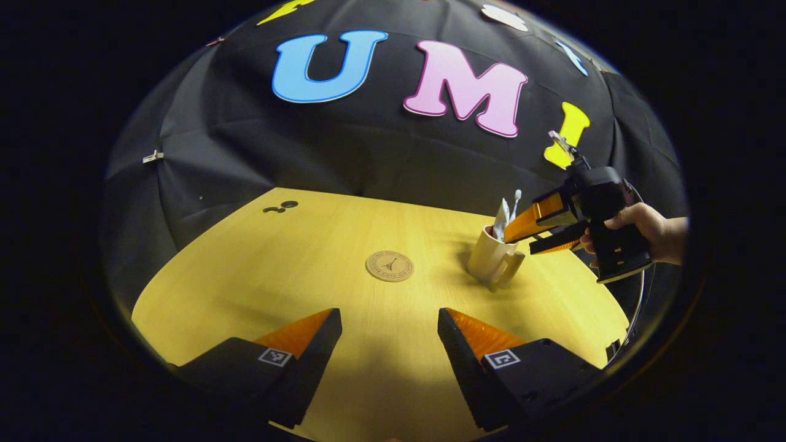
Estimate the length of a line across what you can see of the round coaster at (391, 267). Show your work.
True size ≈ 8.5 cm
Edges: (366, 266), (412, 266)
Size in the image = 412 − 366 = 46 px
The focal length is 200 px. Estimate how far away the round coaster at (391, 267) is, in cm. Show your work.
Depth = focal length × true size / size in the image = 200 × 8.5 / 46 = 37.0 cm
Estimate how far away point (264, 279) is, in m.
0.26
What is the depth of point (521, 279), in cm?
34.2
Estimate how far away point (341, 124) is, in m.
0.45
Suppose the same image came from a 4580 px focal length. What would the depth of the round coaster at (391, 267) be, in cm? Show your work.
Depth = focal length × true size / size in the image = 4580 × 8.5 / 46 = 846.3 cm
